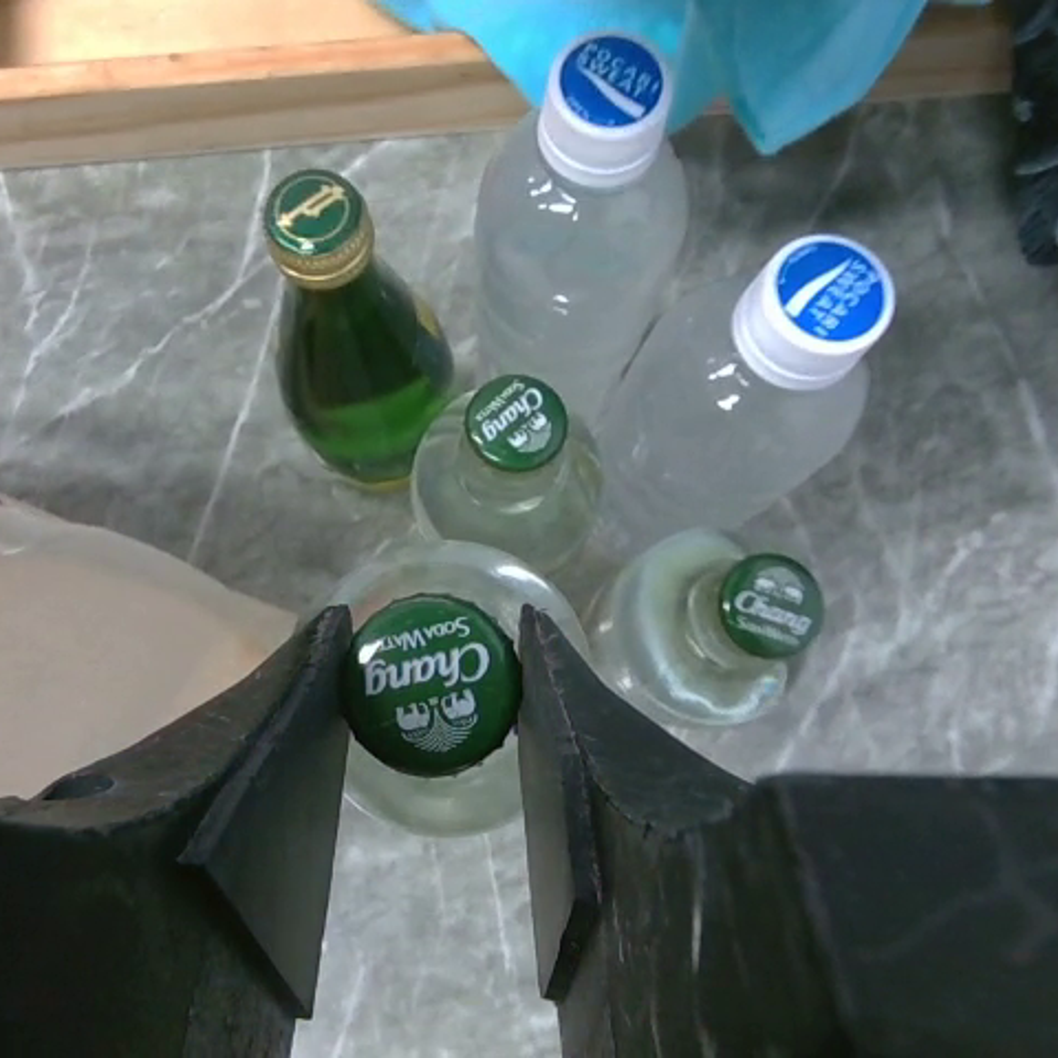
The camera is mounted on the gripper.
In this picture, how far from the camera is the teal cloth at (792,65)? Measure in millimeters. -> Roughly 193 mm from the viewpoint.
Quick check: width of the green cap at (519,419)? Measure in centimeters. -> 3 cm or so.
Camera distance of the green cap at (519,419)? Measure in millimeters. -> 227 mm, roughly.
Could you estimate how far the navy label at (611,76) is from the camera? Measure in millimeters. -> It's roughly 205 mm from the lens.
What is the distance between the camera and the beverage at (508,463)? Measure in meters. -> About 0.23 m.
